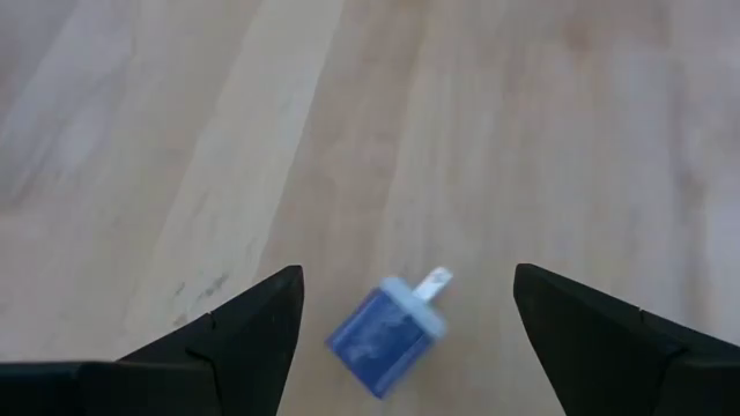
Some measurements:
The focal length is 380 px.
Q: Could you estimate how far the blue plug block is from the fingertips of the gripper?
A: The blue plug block is 2.6 cm away.
